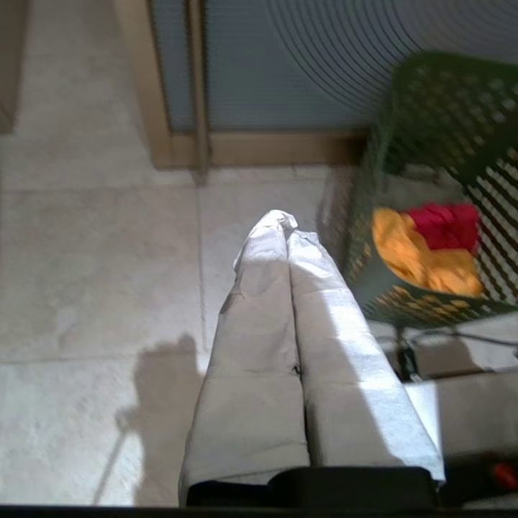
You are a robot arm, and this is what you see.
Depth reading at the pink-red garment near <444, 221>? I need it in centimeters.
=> About 82.7 cm.
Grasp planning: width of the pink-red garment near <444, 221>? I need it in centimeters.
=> Looks like 10.6 cm.
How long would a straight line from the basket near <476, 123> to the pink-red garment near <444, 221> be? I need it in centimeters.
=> Estimated: 19.8 cm.
